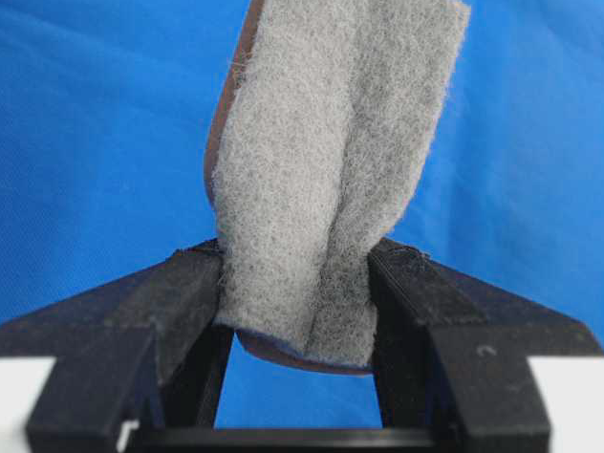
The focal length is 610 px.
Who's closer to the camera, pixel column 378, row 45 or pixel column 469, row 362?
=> pixel column 469, row 362
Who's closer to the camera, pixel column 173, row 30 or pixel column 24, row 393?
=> pixel column 24, row 393
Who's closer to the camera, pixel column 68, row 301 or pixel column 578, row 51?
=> pixel column 68, row 301
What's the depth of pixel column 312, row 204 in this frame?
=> 12.7 cm
